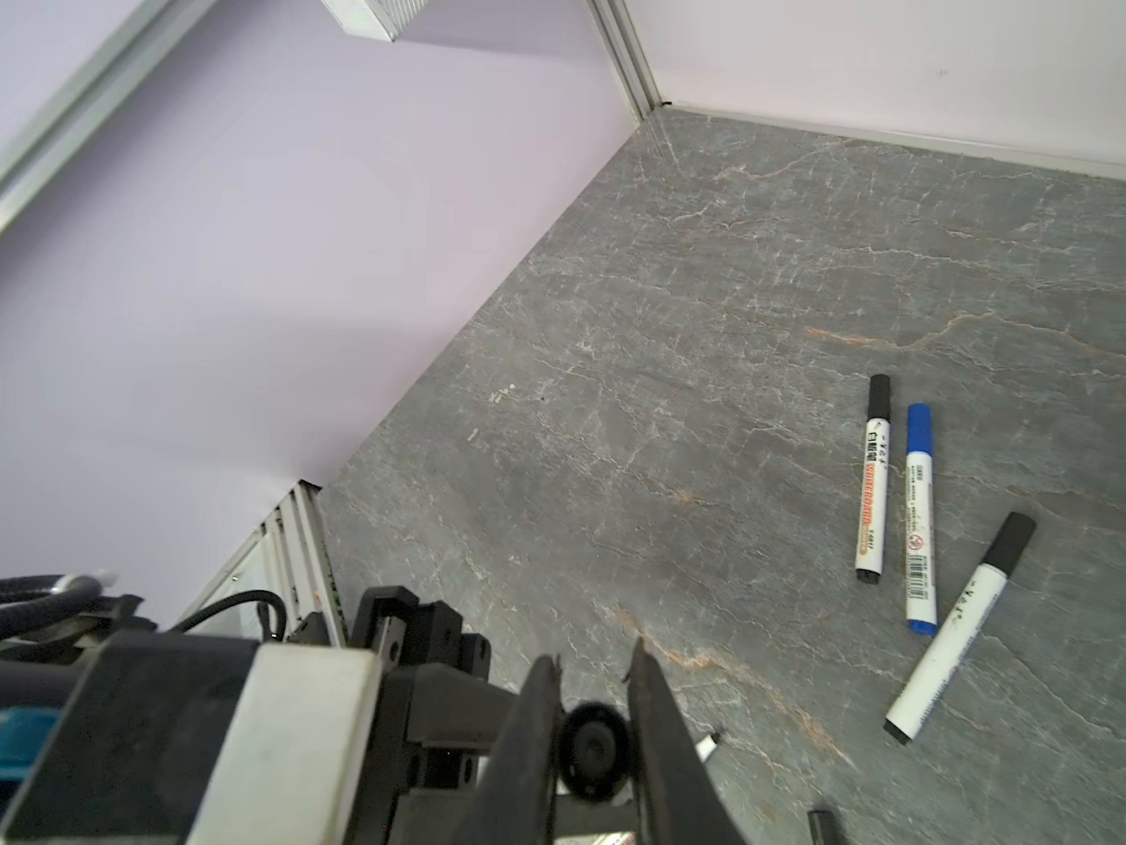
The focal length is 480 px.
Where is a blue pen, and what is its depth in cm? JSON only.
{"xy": [922, 619], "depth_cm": 27.1}
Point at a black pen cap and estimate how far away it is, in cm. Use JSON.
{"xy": [1007, 545], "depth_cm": 27.0}
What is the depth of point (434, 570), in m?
0.488
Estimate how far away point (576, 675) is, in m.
0.367
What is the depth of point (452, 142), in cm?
59.1
